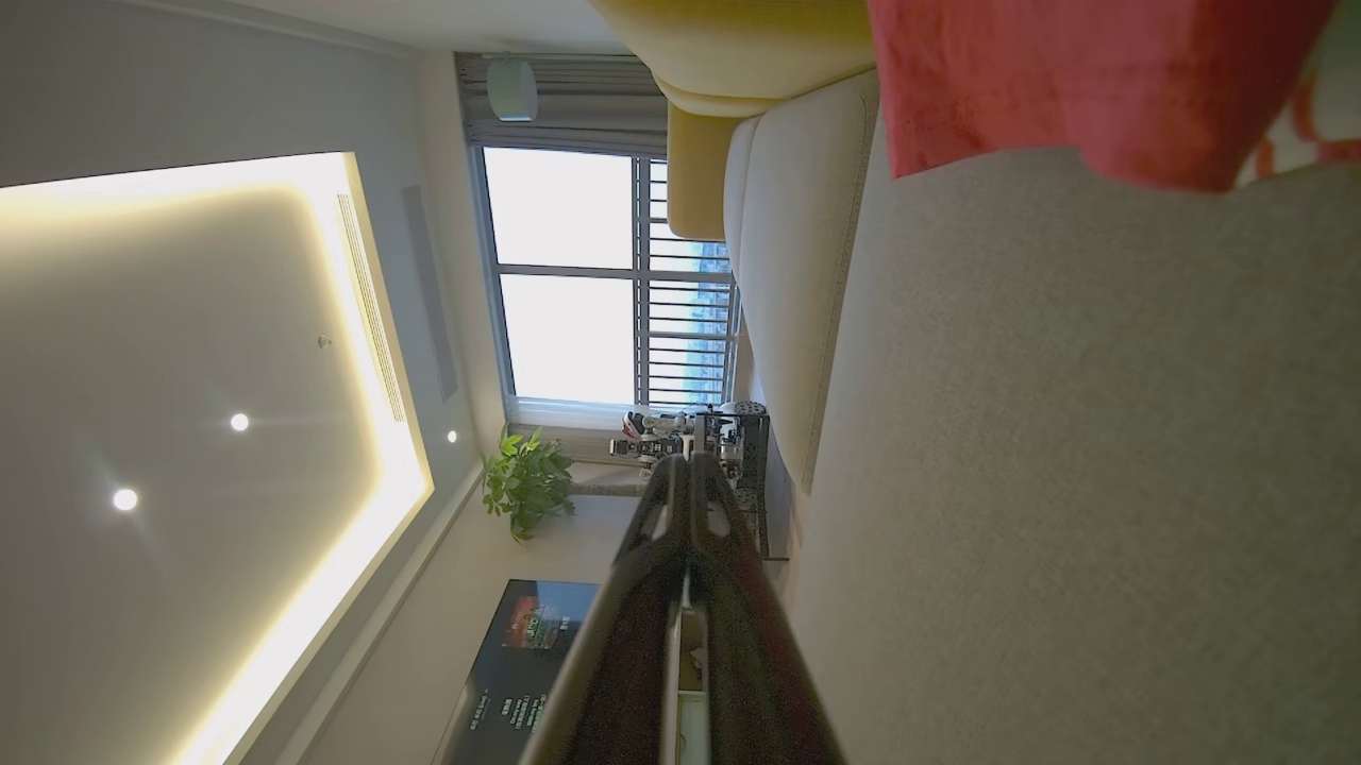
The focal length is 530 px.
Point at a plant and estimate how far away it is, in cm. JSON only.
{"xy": [526, 481], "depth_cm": 376.4}
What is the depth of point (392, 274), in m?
3.221
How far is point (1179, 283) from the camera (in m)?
0.124
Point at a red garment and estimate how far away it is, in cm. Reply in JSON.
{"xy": [1151, 81], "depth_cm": 7.5}
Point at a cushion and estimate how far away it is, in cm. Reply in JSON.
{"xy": [787, 306], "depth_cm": 76.3}
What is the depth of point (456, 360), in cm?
420.8
